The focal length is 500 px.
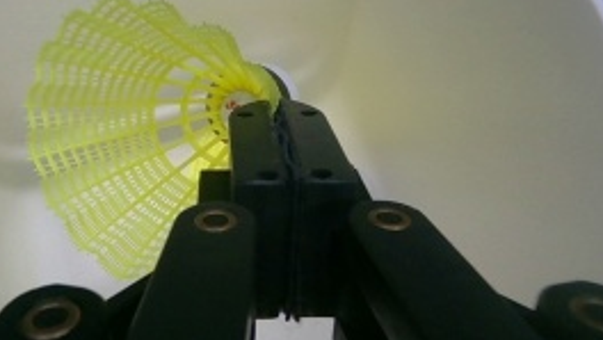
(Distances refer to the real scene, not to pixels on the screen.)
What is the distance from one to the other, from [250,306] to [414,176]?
0.157m

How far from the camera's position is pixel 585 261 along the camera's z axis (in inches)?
5.56

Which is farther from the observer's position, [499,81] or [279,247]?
[499,81]

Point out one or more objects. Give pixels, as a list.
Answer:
- yellow shuttlecock [131,156]

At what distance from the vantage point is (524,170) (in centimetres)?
15.2

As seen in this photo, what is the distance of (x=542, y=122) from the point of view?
139 millimetres

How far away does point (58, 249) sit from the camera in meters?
0.213

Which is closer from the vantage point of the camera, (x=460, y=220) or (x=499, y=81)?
(x=499, y=81)

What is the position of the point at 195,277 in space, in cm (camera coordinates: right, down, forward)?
(-1.4, 1.4, 6.5)

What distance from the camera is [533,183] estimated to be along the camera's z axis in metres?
0.150

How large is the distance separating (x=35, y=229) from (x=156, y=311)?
0.607ft

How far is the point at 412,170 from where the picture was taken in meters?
0.210

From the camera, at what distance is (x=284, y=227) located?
88mm

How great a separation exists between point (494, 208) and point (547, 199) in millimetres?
24

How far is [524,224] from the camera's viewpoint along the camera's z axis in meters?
0.159

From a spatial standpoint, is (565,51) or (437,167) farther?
(437,167)

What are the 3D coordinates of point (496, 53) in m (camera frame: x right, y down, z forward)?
(0.054, -0.033, 0.147)

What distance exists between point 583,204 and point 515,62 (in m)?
0.041
